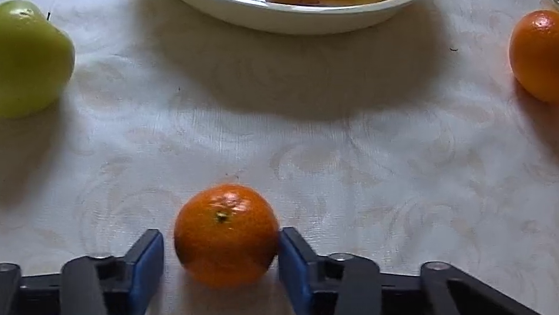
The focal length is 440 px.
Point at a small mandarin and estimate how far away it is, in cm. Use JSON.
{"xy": [226, 233], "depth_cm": 13.5}
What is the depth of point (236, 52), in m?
0.223
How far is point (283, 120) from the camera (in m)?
0.198
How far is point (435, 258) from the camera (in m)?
0.158
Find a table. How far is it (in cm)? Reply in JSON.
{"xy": [339, 141], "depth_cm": 19.2}
